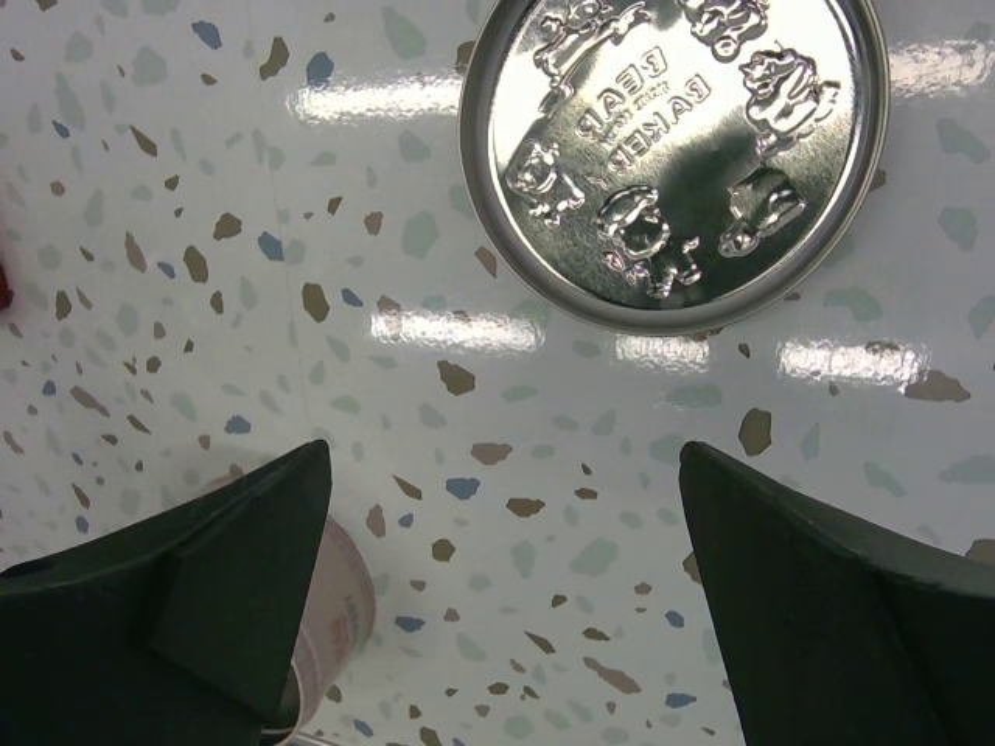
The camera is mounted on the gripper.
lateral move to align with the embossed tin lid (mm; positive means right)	+58
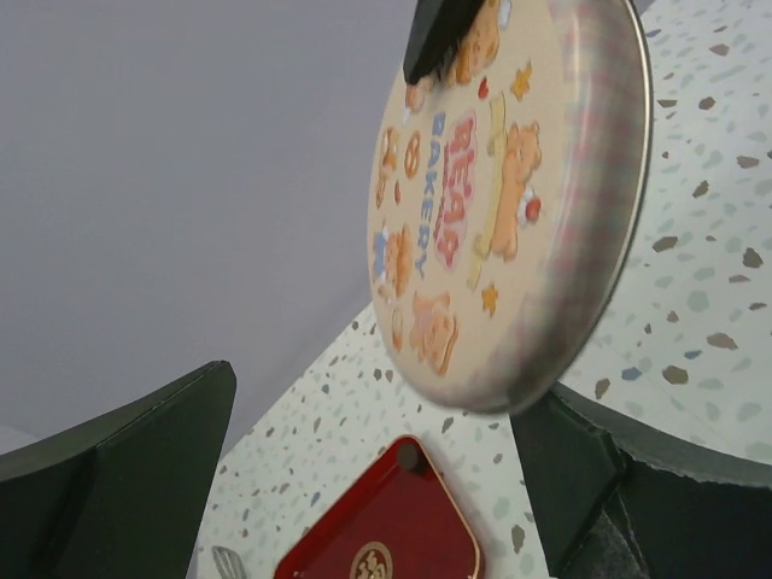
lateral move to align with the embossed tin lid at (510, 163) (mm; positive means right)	+34
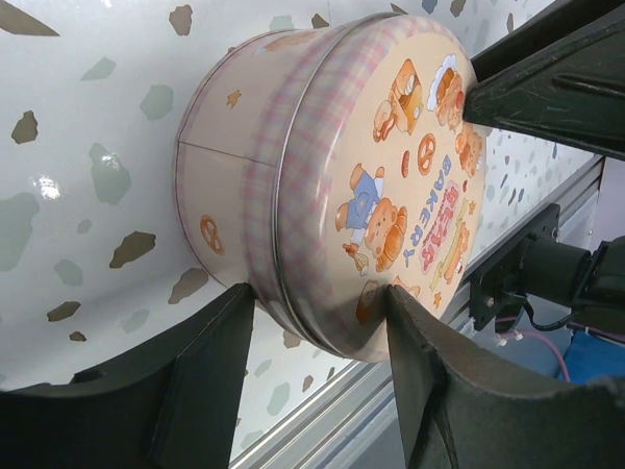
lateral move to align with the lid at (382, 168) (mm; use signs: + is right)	+22
